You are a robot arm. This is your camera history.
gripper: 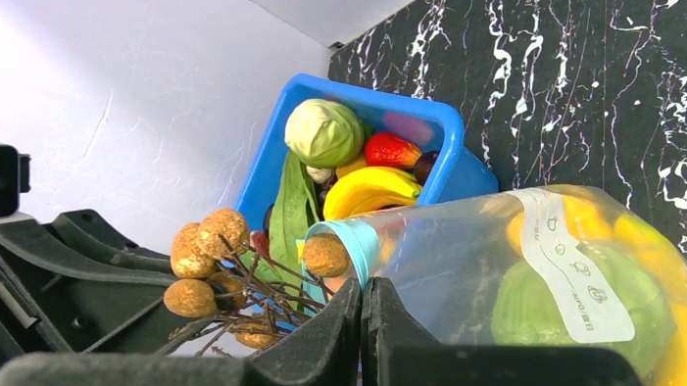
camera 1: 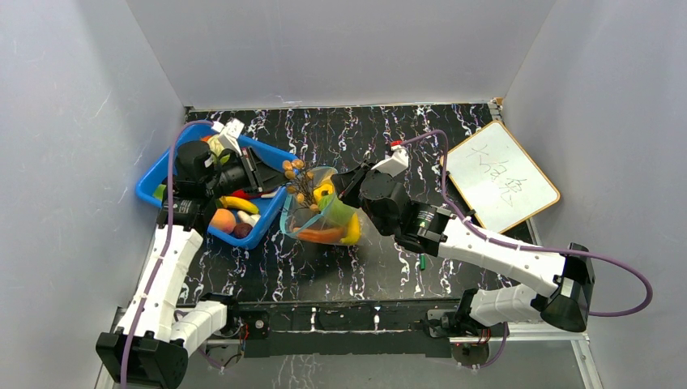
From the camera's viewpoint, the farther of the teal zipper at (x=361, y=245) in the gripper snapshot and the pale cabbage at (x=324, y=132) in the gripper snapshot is the pale cabbage.
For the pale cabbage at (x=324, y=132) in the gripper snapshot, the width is 4.0 inches.
